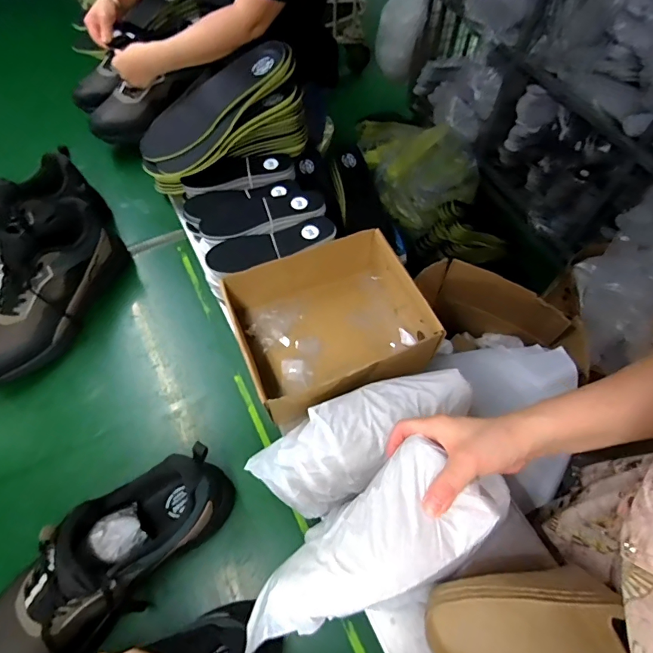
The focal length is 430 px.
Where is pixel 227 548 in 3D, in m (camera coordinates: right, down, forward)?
(-0.130, 0.293, 0.569)

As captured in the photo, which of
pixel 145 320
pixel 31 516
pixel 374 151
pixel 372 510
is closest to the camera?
pixel 372 510

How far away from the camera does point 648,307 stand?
96.3 centimetres

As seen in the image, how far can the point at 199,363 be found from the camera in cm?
71.0

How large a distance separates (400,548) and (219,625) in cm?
22.0

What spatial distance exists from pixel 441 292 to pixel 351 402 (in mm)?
728

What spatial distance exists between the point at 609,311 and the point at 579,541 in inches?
23.25

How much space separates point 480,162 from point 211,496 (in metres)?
1.51

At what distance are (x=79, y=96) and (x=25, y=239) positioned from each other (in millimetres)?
481

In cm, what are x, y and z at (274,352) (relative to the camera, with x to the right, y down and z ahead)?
(-8.0, 4.0, 66.7)

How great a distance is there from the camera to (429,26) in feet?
5.45

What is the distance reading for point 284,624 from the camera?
35.9 centimetres

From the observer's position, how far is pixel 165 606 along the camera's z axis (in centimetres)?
52.8

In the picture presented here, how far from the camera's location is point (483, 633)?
0.47 meters

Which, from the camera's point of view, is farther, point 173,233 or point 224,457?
point 173,233

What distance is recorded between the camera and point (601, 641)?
1.493ft

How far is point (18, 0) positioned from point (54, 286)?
3.527 ft

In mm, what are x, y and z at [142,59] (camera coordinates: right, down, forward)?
(-341, -494, 800)

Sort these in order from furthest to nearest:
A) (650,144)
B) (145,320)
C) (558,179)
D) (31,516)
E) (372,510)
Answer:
(558,179), (650,144), (145,320), (31,516), (372,510)

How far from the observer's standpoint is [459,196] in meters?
1.56

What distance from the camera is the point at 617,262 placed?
104.4 cm

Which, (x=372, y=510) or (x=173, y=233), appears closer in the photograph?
(x=372, y=510)

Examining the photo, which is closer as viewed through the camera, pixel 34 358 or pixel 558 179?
pixel 34 358
